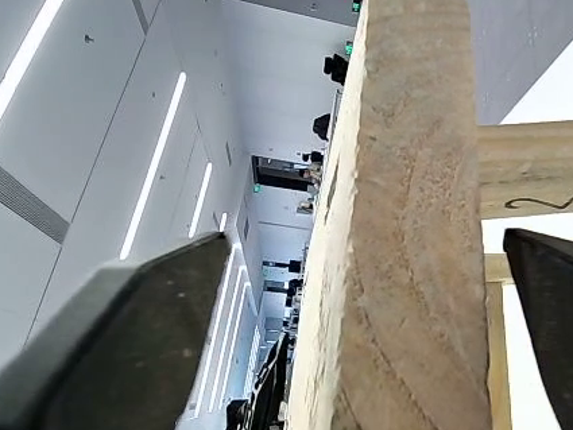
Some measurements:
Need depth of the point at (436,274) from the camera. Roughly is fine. About 7 centimetres
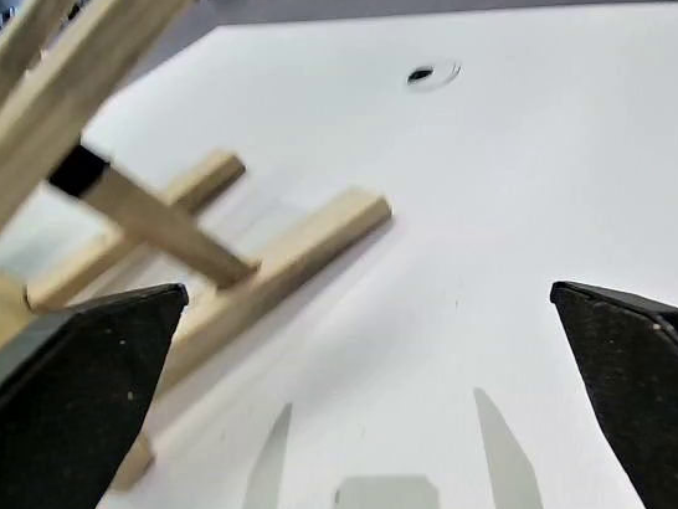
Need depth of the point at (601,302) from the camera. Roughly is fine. About 8 centimetres
